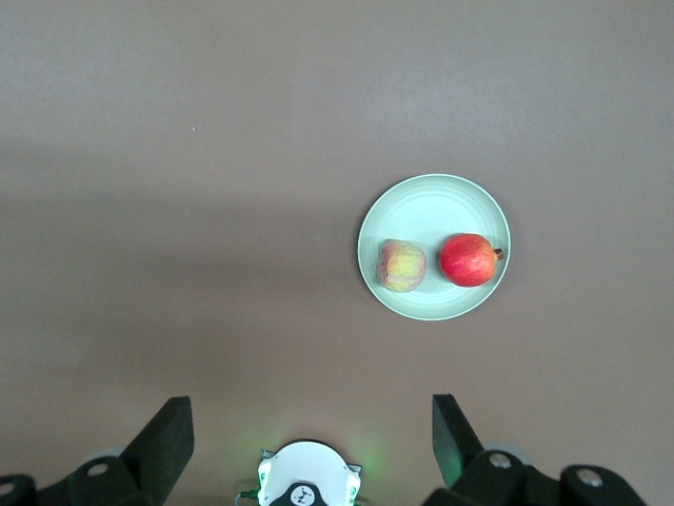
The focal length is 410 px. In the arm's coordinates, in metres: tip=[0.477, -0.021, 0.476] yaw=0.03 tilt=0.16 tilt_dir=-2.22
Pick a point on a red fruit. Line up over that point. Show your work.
Red fruit: pixel (469, 258)
Spot straight below the gripper: (360, 220)
Error right in the picture ≈ 0.150 m
Error up in the picture ≈ -0.039 m
Picture right, in the arm's axes = (cos(yaw), sin(yaw)) = (cos(0.03), sin(0.03)) = (1.000, 0.030)
Picture up, in the arm's axes = (-sin(yaw), cos(yaw)) = (-0.030, 1.000)
Move = error right · picture right + error up · picture up = 0.150 · (1.000, 0.030) + (-0.039) · (-0.030, 1.000) = (0.151, -0.035) m
Goal = tip + move = (0.477, -0.021) + (0.151, -0.035) = (0.628, -0.056) m
Length of the move = √(0.151² + (-0.035)²) = 0.155 m
Lined up before moving (within 0.02 m)? 0.155 ≥ 0.02, so no
